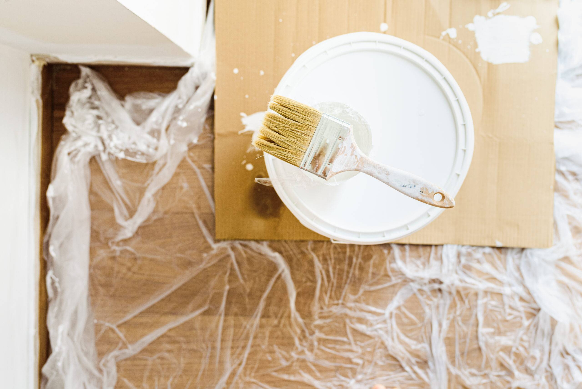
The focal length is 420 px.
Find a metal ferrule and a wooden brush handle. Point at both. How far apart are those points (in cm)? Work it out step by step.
Metal ferrule: pixel (324, 145), depth ≈ 46.0 cm
Wooden brush handle: pixel (405, 183), depth ≈ 45.6 cm
Difference across the image ≈ 9.6 cm
Depth difference = 46.0 - 45.6 = 0.4 cm
Straight-line distance = √(difference across the image² + depth difference²) = √(9.6² + 0.4²) = 9.6 cm
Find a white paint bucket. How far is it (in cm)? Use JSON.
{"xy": [397, 133], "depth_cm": 52.9}
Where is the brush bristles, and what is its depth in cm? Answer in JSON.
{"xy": [287, 129], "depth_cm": 47.6}
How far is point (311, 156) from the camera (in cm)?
46.3
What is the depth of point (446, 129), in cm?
52.7
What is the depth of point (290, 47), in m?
0.670
